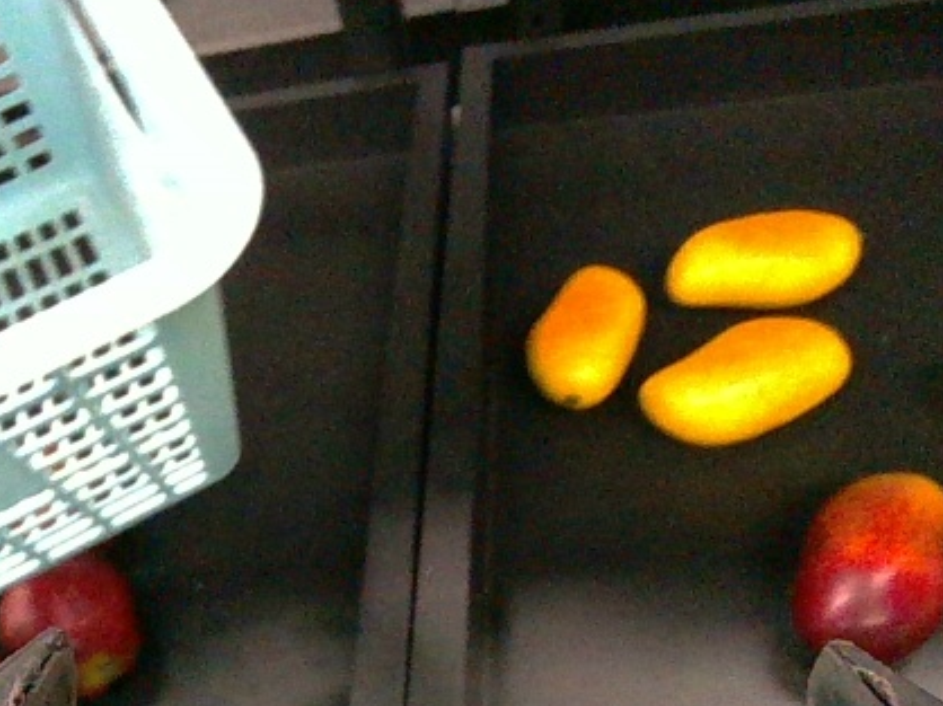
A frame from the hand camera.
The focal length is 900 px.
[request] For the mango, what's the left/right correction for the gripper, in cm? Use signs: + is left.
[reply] -22.8
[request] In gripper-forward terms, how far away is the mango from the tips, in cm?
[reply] 26.7
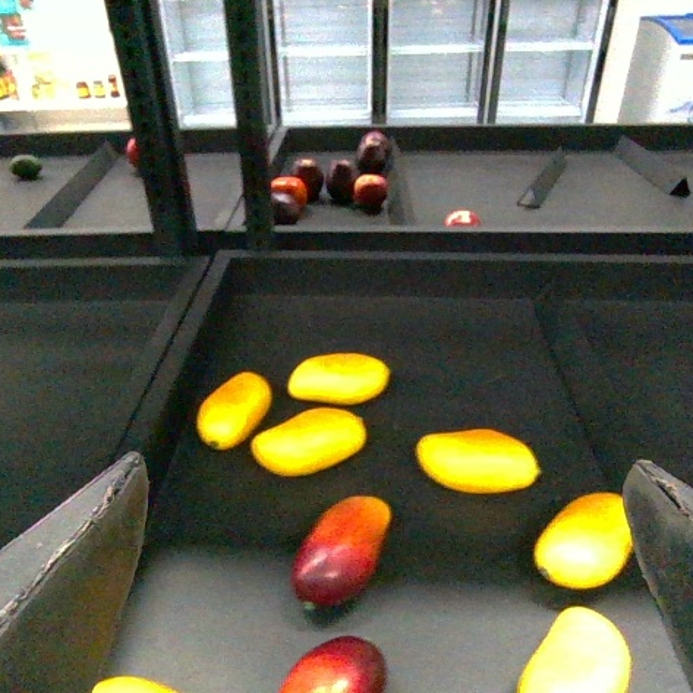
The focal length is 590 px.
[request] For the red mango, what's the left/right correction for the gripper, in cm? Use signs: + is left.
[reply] 0.6
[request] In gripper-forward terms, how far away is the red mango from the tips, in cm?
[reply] 27.5
